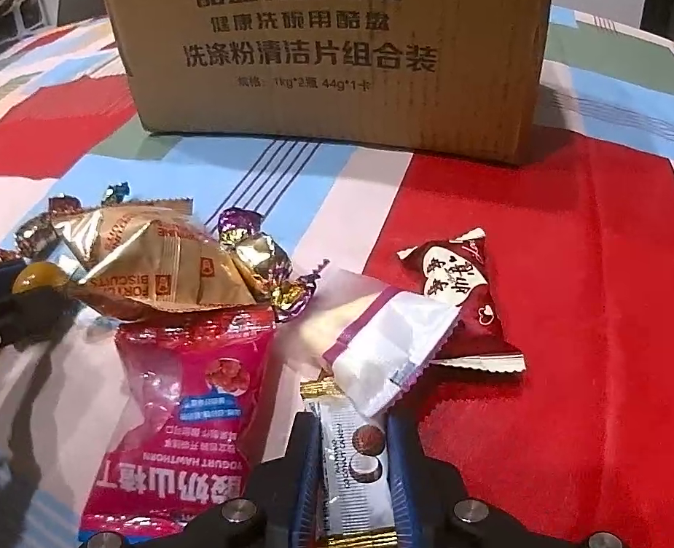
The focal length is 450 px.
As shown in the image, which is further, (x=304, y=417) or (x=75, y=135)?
(x=75, y=135)

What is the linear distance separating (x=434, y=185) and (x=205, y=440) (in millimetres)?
155

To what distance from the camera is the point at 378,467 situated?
109 millimetres

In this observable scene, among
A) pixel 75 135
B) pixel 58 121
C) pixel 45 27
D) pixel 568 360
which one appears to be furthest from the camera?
pixel 45 27

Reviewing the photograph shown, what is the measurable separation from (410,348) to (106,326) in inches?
4.79

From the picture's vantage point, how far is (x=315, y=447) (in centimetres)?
10.8

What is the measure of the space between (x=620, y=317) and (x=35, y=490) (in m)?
0.227

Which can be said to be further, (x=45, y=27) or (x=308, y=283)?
(x=45, y=27)

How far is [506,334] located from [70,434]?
0.161 metres

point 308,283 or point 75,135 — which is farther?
point 75,135

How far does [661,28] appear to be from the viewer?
7.395 feet

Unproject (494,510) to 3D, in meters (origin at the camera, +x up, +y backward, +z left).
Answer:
(-0.045, -0.074, -0.030)

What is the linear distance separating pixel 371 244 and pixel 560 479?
0.115 m

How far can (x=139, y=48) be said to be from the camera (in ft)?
0.718

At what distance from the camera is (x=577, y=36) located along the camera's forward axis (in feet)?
1.301

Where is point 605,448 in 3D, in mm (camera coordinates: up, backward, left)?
(-54, -116, -85)

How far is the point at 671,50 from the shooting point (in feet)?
1.337

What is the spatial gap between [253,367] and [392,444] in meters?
0.048

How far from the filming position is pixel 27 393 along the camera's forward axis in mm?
146

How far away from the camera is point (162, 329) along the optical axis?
13.9 cm

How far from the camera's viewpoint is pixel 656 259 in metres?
0.168

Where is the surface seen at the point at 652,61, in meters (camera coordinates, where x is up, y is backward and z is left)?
(0.241, -0.362, -0.340)

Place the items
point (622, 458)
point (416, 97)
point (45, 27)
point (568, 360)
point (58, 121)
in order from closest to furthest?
point (622, 458) → point (568, 360) → point (416, 97) → point (58, 121) → point (45, 27)
